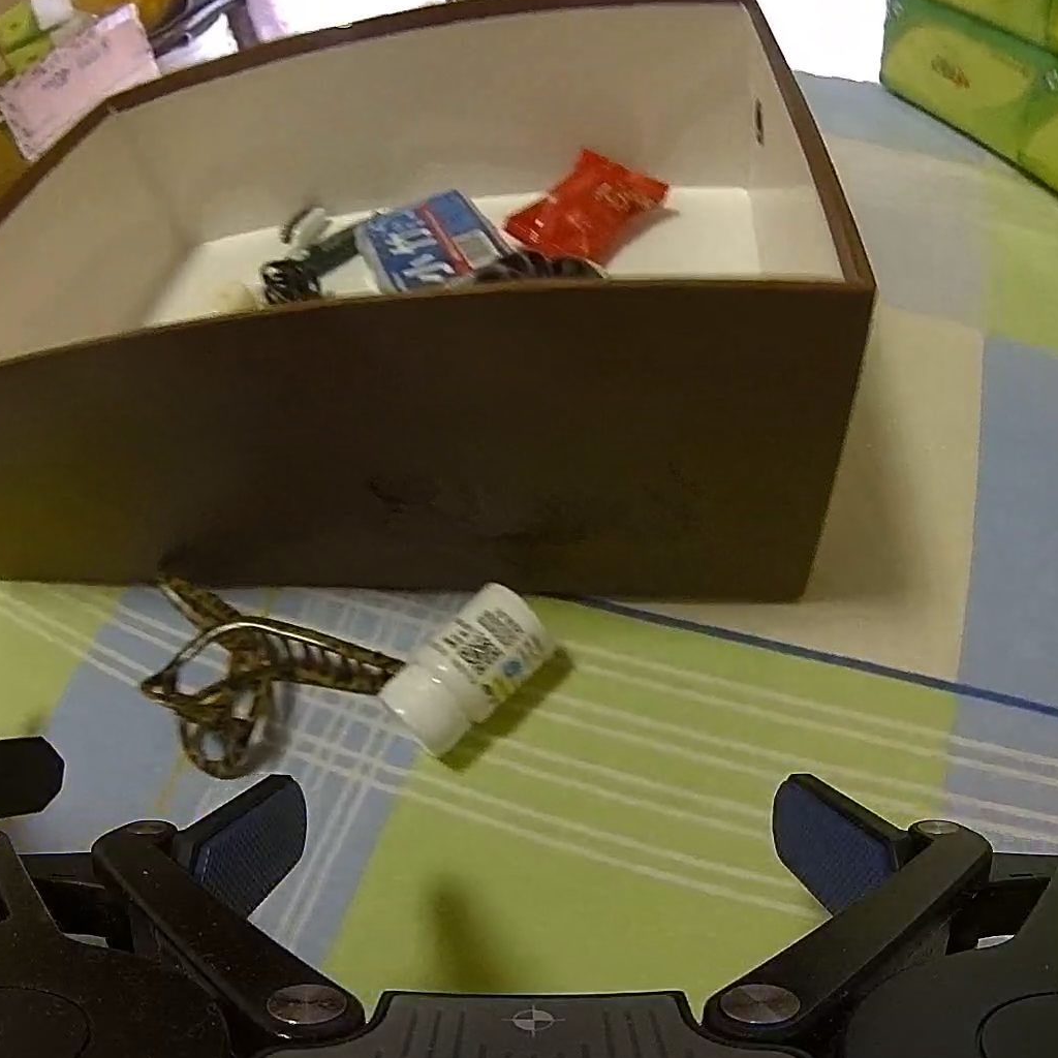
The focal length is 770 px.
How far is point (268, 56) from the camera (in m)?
0.286
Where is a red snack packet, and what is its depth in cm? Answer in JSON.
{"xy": [583, 219], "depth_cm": 30.2}
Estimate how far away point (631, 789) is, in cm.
20.0
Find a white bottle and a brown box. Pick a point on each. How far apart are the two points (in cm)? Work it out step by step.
White bottle: pixel (491, 644), depth ≈ 20.0 cm
Brown box: pixel (646, 429), depth ≈ 16.3 cm
Offset in the image plane ≈ 6.0 cm
Depth offset = 20.0 - 16.3 = 3.7 cm
Total distance = sqrt(offset in the image plane^2 + depth offset^2) = sqrt(6.0^2 + 3.7^2) = 7.0 cm
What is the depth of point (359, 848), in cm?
20.3
